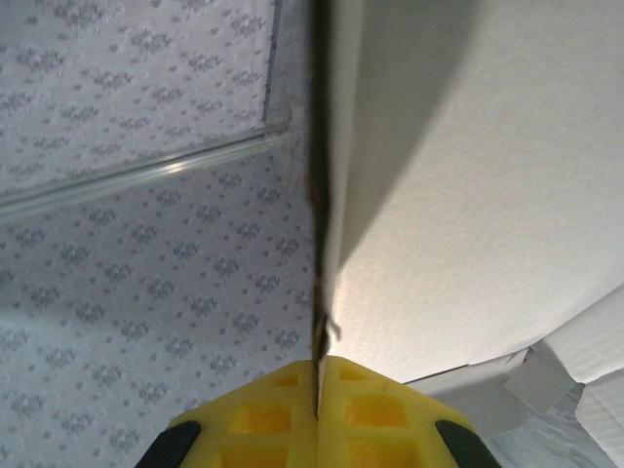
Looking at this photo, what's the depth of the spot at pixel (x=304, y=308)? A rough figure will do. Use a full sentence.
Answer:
The camera is separated from the spot at pixel (x=304, y=308) by 0.76 meters.
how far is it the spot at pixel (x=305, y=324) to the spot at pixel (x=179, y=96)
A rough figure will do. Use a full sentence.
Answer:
The distance separating the spot at pixel (x=305, y=324) and the spot at pixel (x=179, y=96) is roughly 0.47 meters.
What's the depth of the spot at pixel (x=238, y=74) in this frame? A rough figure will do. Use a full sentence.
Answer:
The distance between the lens and the spot at pixel (x=238, y=74) is 0.62 meters.
